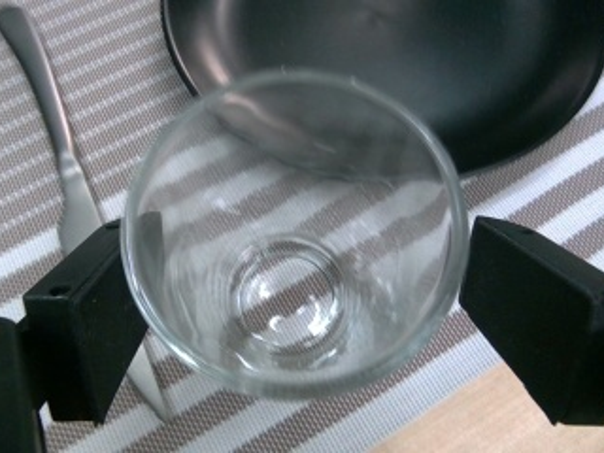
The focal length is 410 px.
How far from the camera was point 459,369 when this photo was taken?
0.172 metres

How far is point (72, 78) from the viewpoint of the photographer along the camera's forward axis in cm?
20.7

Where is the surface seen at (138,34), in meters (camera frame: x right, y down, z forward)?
(-0.089, -0.104, 0.216)

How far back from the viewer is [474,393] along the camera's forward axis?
170 millimetres

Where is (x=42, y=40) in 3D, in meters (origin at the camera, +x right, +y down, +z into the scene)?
(-0.140, -0.101, 0.211)

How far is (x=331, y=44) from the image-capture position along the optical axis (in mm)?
209

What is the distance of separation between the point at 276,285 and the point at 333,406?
0.053 meters

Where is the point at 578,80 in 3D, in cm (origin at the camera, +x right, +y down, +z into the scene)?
(12.1, -6.4, 18.8)

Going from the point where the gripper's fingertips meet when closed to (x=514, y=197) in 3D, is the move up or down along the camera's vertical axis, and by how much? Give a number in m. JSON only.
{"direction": "up", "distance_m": 0.021}

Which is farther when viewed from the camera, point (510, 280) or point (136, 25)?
point (136, 25)

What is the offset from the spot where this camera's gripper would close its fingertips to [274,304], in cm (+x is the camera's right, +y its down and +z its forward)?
(-1.3, 2.5, 5.9)

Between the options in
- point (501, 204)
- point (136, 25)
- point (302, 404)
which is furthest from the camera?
point (136, 25)

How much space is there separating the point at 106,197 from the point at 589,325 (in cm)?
18.5

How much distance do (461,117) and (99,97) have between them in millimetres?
179

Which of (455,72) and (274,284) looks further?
(455,72)

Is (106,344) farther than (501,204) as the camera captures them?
No

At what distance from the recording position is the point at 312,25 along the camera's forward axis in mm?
211

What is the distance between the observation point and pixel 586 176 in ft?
0.654

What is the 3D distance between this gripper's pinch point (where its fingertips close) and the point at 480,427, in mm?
112

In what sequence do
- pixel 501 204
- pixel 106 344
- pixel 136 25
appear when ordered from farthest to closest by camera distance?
1. pixel 136 25
2. pixel 501 204
3. pixel 106 344

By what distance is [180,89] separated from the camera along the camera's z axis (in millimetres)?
206

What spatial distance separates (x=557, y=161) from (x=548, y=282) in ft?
0.497

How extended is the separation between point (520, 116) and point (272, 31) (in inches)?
4.88

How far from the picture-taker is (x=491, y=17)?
0.213 metres

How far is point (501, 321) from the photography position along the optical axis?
8.9cm

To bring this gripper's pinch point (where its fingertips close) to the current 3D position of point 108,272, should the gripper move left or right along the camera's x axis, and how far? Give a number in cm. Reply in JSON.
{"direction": "left", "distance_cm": 3.7}

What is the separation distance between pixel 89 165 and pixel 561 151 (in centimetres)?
22.7
